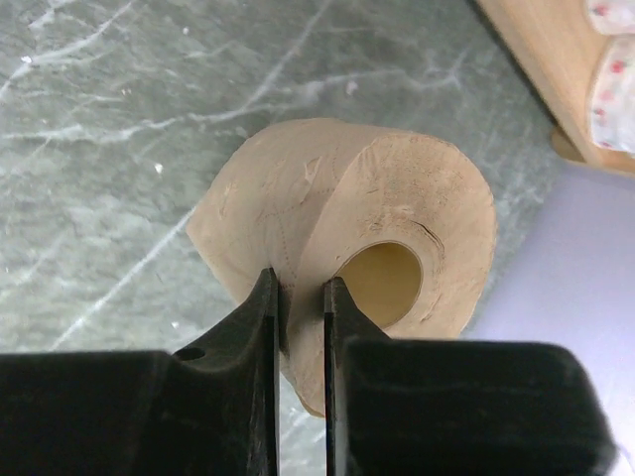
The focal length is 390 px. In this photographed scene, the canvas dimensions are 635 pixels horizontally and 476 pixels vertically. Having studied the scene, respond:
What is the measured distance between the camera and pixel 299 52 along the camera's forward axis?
0.243m

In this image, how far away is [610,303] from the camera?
46.2 centimetres

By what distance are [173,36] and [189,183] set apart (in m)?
0.081

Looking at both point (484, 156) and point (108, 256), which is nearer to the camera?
point (108, 256)

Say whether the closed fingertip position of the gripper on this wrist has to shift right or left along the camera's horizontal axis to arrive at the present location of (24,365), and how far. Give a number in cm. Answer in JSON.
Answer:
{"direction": "left", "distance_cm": 2.2}

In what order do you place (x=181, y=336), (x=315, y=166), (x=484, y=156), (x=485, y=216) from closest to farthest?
(x=315, y=166)
(x=485, y=216)
(x=181, y=336)
(x=484, y=156)

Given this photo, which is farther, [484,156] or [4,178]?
[484,156]

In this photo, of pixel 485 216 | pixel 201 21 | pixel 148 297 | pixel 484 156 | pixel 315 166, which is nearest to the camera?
pixel 315 166

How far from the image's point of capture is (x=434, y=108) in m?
0.326

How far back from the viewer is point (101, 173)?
20.8cm

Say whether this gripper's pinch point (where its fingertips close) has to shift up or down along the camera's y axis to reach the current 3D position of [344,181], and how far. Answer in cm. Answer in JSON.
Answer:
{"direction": "up", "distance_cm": 3.4}

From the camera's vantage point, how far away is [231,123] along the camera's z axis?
237 millimetres

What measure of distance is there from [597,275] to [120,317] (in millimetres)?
523

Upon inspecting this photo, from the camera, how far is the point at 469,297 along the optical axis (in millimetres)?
175

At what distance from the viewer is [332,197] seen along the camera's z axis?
0.126 metres

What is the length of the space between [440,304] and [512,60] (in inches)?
11.73

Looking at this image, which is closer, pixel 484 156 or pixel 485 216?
pixel 485 216

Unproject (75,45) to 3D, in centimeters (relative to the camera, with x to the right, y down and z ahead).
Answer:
(-11.8, -9.0, 18.2)

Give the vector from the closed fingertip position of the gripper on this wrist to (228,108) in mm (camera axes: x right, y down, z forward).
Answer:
(-54, -93, 83)

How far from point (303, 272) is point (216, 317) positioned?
174 mm

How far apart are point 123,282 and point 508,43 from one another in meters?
0.299

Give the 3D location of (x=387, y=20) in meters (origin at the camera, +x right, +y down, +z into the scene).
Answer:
(0.044, -0.150, 0.270)

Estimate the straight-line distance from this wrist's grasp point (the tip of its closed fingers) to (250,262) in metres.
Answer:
0.029

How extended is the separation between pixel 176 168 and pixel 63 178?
0.186 ft

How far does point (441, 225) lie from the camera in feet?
0.498

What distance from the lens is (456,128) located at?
0.350 meters

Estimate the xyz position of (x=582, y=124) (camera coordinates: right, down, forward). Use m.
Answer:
(0.230, -0.099, 0.344)
